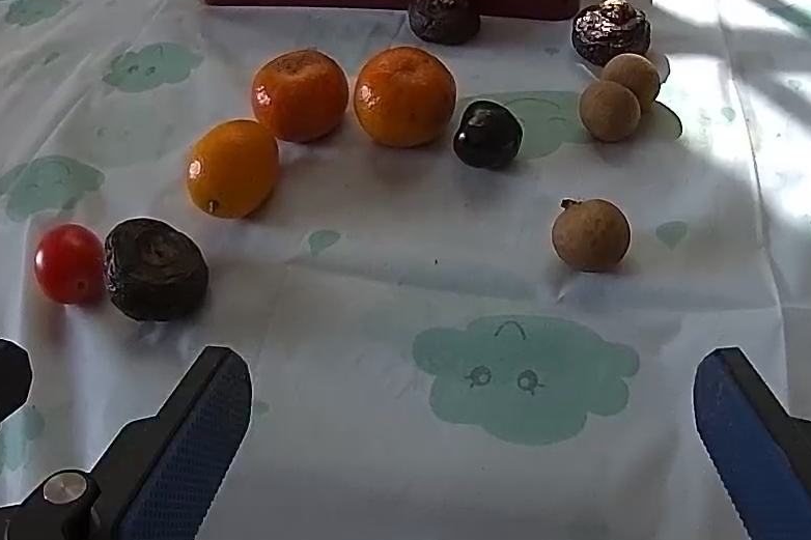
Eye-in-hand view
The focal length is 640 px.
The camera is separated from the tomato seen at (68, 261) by 20.0 centimeters.
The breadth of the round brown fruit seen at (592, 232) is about 2.6 centimeters.
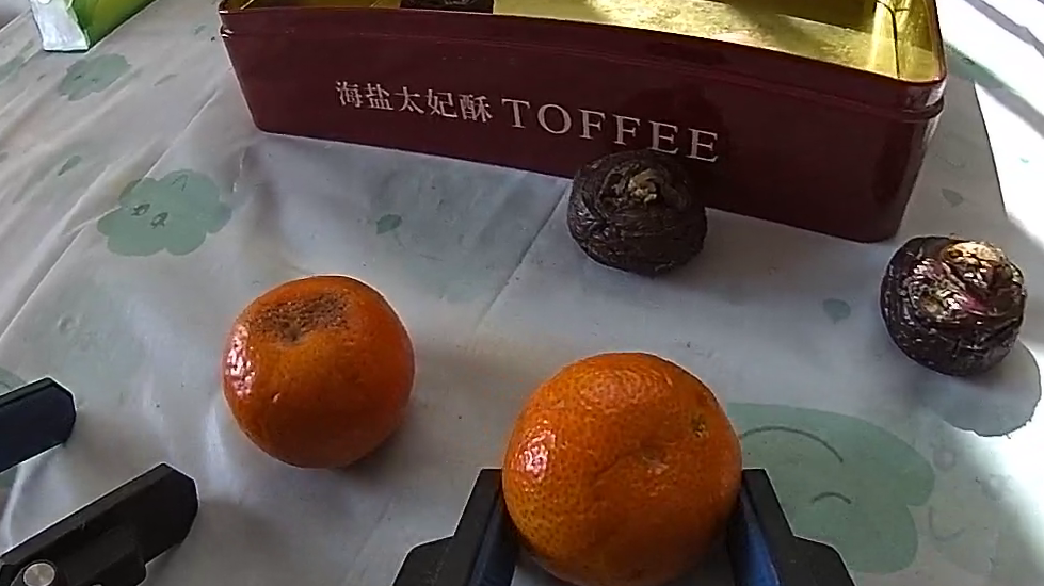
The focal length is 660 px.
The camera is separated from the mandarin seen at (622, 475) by 9.7 centimeters.
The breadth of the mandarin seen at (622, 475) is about 3.8 centimeters.
